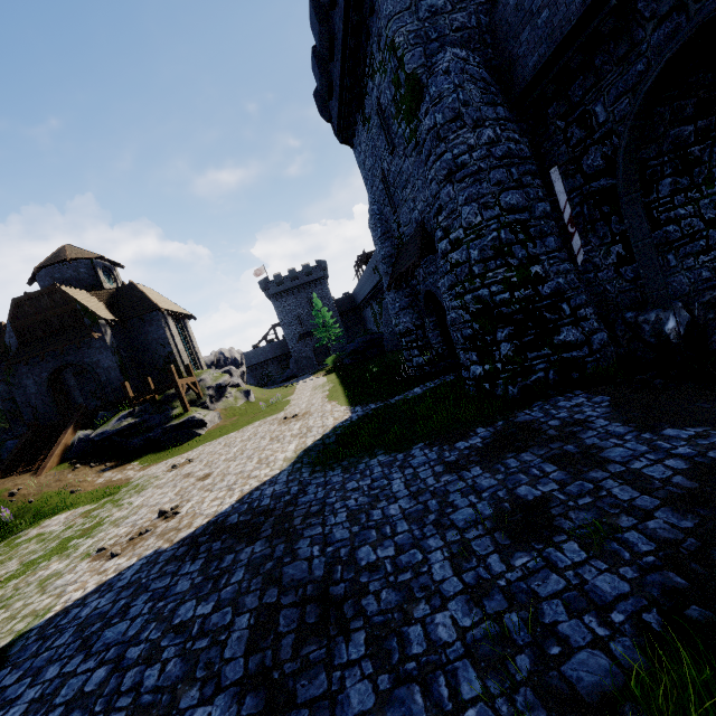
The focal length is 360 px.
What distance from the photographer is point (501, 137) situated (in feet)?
33.9

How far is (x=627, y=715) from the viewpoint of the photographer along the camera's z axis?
2.56m

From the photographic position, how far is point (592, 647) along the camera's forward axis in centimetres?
321

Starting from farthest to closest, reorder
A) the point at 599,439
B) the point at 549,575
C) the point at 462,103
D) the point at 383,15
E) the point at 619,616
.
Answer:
1. the point at 383,15
2. the point at 462,103
3. the point at 599,439
4. the point at 549,575
5. the point at 619,616

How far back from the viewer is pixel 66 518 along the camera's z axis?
45.0 ft

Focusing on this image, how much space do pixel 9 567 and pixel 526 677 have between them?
1374 cm

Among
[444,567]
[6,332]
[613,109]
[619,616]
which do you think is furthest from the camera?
[6,332]

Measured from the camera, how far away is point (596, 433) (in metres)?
6.86

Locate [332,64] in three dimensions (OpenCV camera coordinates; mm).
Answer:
(-1159, -13522, 16484)

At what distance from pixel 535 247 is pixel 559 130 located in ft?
12.1

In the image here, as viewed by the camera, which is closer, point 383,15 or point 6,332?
point 383,15

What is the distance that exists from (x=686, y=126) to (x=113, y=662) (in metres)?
15.4

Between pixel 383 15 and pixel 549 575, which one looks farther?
pixel 383 15

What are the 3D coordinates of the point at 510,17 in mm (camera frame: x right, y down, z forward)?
(4309, -9612, 10102)

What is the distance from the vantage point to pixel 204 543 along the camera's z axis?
24.1 feet

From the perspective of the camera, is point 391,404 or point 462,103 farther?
point 391,404

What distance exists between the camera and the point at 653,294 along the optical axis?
9203 mm

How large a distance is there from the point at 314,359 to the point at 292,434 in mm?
47276

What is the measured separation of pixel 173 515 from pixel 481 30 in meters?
16.9

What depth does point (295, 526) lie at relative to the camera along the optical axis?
6.86 metres

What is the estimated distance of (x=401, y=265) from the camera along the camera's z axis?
16.2 m

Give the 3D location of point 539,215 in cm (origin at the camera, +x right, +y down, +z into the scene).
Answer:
(524, -411, 1032)

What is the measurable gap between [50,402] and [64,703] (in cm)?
2694
